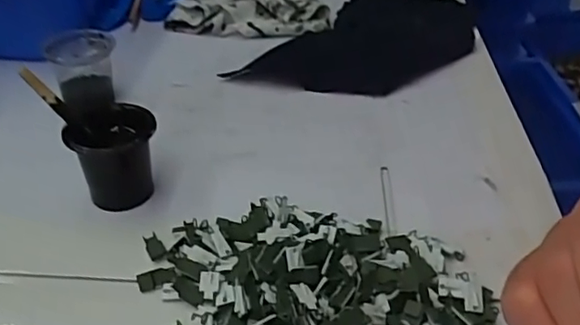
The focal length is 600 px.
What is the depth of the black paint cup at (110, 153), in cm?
26.1
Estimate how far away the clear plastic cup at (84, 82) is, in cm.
33.0
